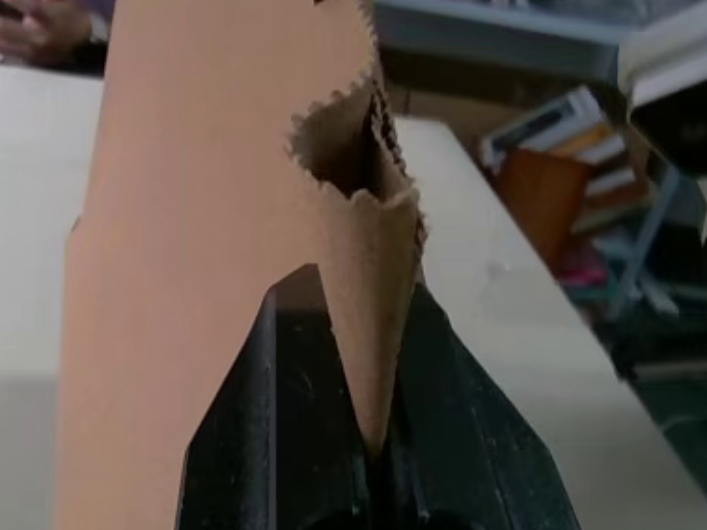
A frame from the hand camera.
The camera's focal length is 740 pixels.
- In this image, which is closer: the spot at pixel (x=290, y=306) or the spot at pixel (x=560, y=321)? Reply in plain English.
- The spot at pixel (x=290, y=306) is closer.
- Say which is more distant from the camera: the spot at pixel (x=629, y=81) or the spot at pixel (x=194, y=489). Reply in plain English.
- The spot at pixel (x=629, y=81) is further.
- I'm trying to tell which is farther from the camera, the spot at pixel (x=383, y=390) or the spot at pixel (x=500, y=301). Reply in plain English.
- The spot at pixel (x=500, y=301) is the more distant one.
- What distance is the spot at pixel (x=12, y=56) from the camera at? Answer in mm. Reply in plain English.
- Its depth is about 806 millimeters.
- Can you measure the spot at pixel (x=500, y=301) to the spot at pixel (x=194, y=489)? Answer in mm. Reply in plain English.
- Best guess: 383 millimeters.
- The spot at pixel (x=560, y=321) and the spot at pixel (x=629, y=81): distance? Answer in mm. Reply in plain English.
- approx 215 millimeters
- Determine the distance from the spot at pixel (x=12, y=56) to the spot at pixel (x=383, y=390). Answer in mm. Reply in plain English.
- The distance is about 878 millimeters.
